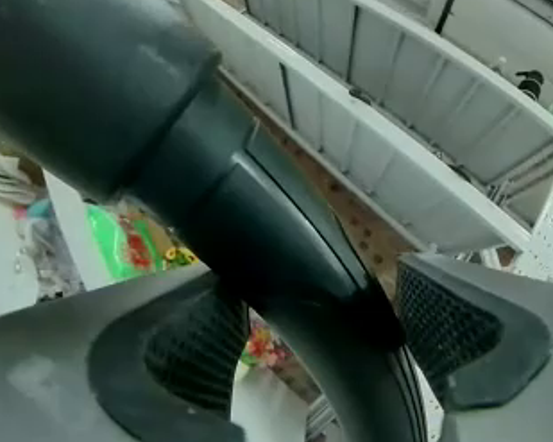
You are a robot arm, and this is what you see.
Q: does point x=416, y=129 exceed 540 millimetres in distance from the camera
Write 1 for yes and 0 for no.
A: 1
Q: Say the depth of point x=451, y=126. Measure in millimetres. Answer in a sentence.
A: In camera coordinates, point x=451, y=126 has a depth of 970 millimetres.
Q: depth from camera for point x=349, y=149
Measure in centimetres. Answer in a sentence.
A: Point x=349, y=149 has a depth from the camera of 97.7 centimetres.
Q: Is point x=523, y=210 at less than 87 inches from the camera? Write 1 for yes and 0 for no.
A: 1
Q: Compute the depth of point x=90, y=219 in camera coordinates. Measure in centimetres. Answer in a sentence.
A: Point x=90, y=219 lies at roughly 78.1 centimetres from the camera.
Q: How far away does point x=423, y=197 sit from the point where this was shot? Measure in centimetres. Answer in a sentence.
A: The distance between the lens and point x=423, y=197 is 80.2 centimetres.
